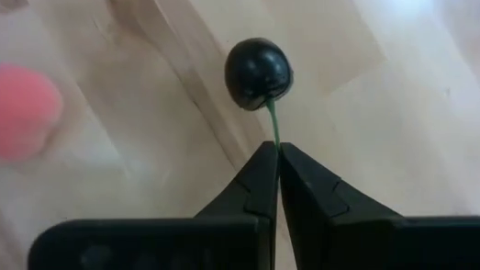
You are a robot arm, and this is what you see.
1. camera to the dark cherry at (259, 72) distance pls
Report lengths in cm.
12 cm
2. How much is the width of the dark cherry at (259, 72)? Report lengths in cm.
3 cm
